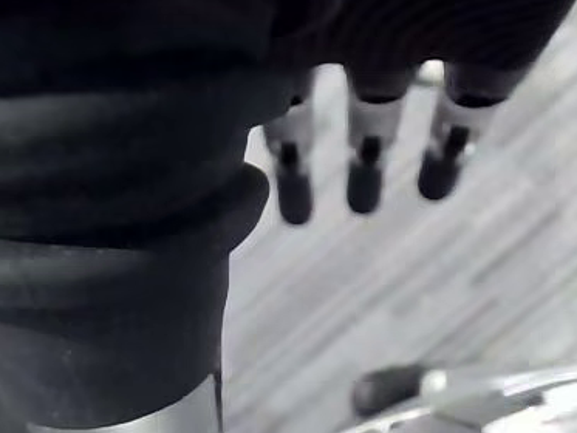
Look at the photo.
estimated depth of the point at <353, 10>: 8.0 cm
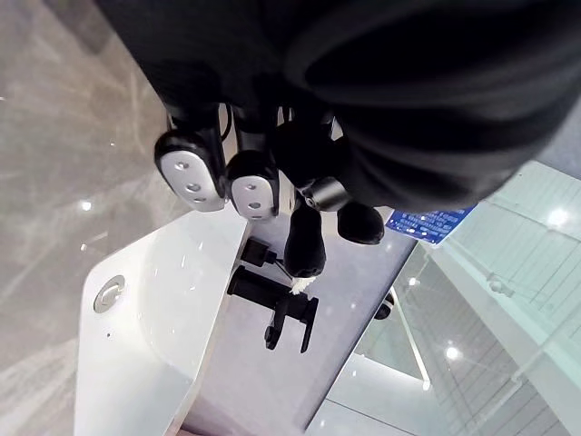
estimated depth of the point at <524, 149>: 5.3 cm
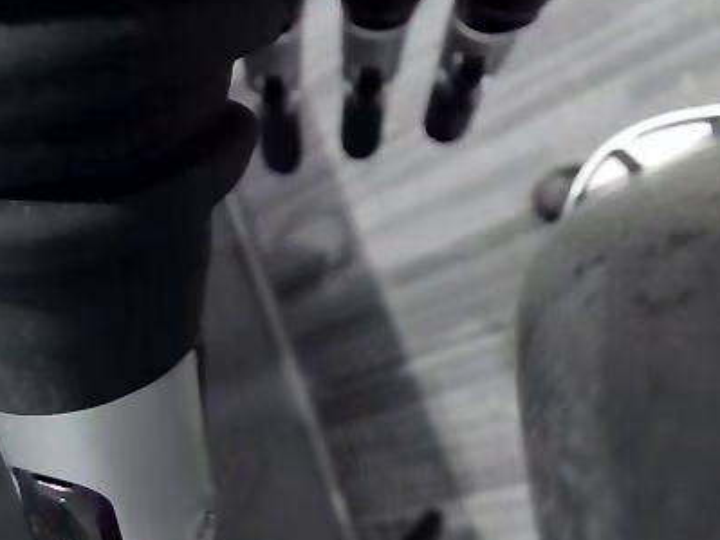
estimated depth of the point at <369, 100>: 18.1 cm
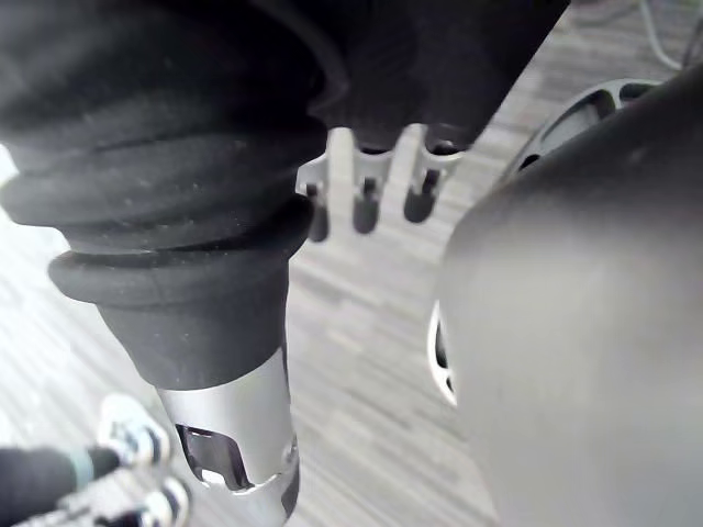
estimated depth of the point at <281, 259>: 6.9 cm
